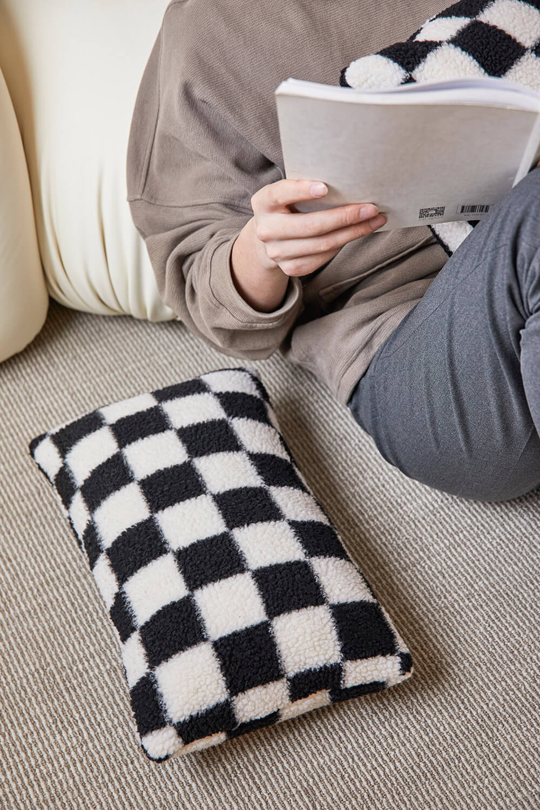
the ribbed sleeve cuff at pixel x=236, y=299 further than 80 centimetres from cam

yes

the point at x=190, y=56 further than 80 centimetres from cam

yes

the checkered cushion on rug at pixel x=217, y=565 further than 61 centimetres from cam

yes

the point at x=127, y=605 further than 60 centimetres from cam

yes

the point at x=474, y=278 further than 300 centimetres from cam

no

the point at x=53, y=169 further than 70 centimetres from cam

yes

